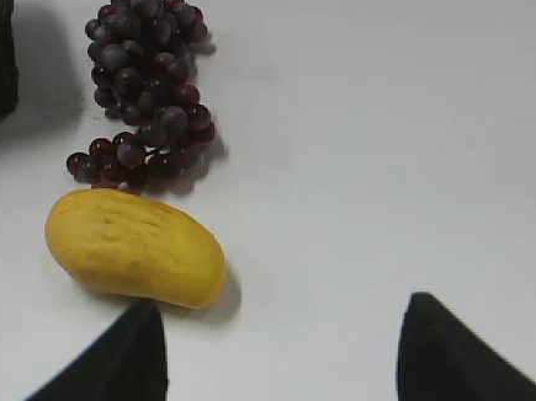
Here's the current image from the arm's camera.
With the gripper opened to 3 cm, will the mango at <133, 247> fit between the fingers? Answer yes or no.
no

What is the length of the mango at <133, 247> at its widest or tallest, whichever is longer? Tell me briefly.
Estimated 10.8 cm.

